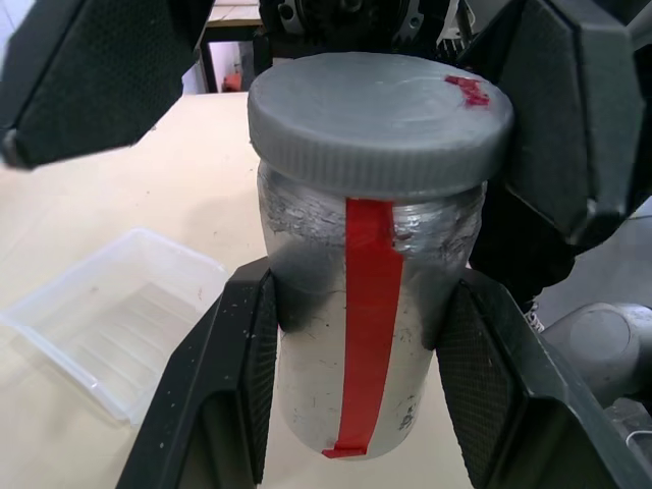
Query: I need to know which of the surface at [313, 23] and the surface at [379, 285] is farther from the camera. Format: JSON
Result: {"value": "surface at [313, 23]"}
Query: How far into the scene is the surface at [412, 124], counting from the camera in metres? Format: JSON
Result: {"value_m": 0.062}
Query: Looking at this photo, what's the depth of the surface at [29, 358] in metres? Format: JSON
Result: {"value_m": 0.261}
Query: Give me the depth of the surface at [438, 103]. [metres] Format: JSON
Result: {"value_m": 0.068}
